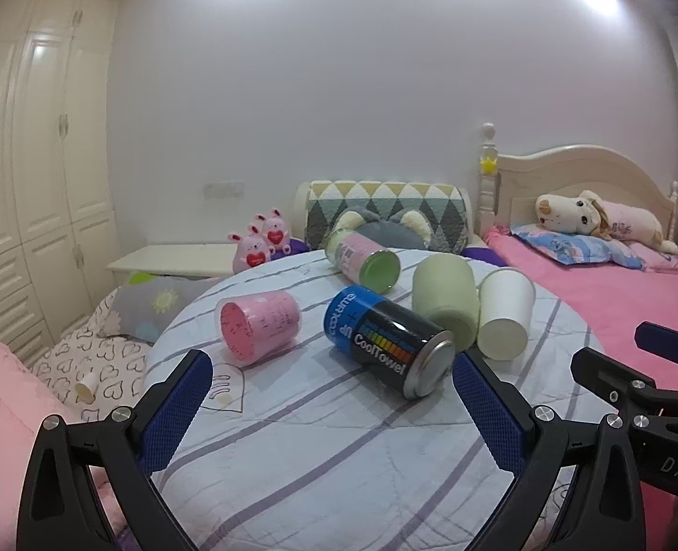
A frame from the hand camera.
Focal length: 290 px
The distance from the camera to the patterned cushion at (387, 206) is 44 inches.
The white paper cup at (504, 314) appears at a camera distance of 9 inches.
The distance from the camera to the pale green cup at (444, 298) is 10 inches.
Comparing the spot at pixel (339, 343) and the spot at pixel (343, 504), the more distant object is the spot at pixel (339, 343).
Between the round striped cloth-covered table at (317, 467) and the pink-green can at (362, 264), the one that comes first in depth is the round striped cloth-covered table.
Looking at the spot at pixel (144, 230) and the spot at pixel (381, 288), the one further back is the spot at pixel (144, 230).
